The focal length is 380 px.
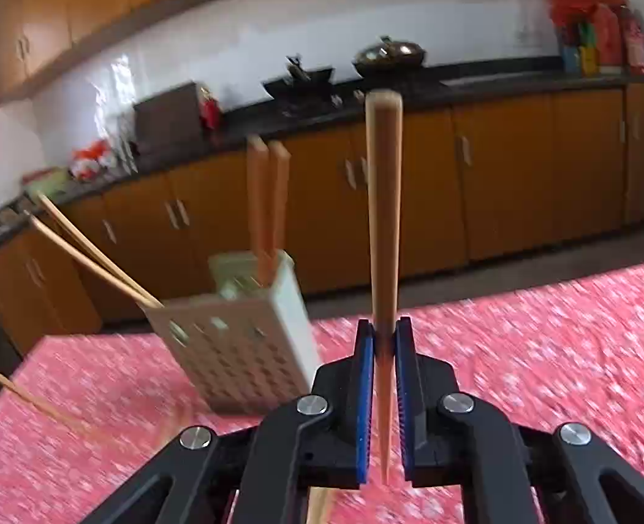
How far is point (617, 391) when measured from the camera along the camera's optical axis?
24.7 centimetres

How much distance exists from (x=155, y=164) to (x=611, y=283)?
1.595m

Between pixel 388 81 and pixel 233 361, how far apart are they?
1.440 metres

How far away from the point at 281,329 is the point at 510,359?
22.3cm

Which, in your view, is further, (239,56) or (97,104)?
(97,104)

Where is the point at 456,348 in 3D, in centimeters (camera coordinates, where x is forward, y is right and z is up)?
(36.8, 13.6, -9.1)

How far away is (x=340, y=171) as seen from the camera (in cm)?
138.2

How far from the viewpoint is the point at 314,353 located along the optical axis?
0.346 meters

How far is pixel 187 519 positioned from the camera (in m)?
0.049

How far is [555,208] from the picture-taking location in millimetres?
1371

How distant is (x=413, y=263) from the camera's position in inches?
61.21

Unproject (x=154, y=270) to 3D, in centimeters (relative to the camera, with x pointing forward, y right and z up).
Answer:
(166.5, -79.4, -5.2)

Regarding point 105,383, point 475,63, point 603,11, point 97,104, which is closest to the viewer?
point 105,383

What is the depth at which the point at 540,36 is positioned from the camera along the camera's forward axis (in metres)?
1.491

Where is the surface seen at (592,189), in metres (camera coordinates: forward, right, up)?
(1.306, 1.159, 0.303)

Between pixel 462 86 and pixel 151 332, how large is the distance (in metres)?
1.832

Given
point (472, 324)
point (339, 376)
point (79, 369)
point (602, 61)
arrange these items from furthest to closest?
point (602, 61), point (79, 369), point (472, 324), point (339, 376)

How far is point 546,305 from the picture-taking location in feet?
1.249

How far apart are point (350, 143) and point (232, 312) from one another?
3.795 feet

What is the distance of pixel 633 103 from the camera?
1.087 metres

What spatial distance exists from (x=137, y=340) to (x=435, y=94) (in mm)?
1273

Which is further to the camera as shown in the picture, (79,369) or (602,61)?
(602,61)

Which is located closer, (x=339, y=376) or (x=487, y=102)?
(x=339, y=376)
